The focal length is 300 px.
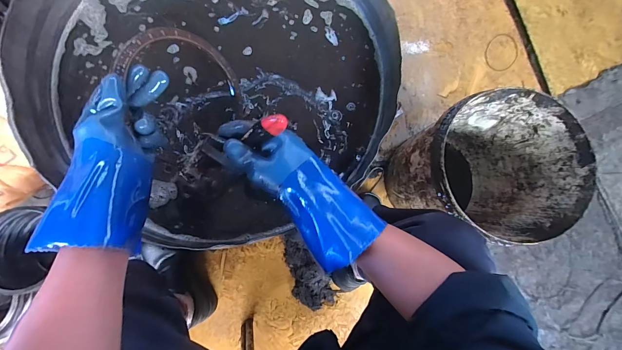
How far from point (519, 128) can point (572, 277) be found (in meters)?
0.43

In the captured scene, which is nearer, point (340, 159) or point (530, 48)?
point (340, 159)

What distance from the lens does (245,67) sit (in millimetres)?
514

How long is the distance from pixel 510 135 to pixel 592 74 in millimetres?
483

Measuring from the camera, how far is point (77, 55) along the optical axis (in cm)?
47.1

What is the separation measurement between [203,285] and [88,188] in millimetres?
494

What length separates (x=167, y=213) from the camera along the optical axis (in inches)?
18.20

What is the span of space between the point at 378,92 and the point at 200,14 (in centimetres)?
33.7

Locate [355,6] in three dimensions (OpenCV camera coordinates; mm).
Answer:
(83, -312, 547)

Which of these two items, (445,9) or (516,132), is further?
(445,9)

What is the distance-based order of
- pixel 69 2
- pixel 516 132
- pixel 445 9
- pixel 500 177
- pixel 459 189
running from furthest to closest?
1. pixel 445 9
2. pixel 459 189
3. pixel 500 177
4. pixel 516 132
5. pixel 69 2

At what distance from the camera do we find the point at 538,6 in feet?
2.97

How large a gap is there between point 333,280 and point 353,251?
471 mm

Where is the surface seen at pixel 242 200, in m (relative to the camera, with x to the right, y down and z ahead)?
(-0.113, 0.041, 0.484)

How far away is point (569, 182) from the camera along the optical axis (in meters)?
0.57

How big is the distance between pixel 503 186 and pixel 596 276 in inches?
13.52

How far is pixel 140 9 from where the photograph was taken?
19.59 inches

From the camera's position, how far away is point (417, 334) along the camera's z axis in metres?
0.30

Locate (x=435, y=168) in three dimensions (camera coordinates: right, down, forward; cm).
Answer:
(22.6, -1.2, 53.5)

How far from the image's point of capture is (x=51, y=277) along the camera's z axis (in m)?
0.28

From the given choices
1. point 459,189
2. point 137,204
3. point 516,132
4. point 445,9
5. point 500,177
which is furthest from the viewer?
point 445,9

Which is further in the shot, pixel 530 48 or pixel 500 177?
pixel 530 48

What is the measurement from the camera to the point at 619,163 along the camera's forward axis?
80.6cm
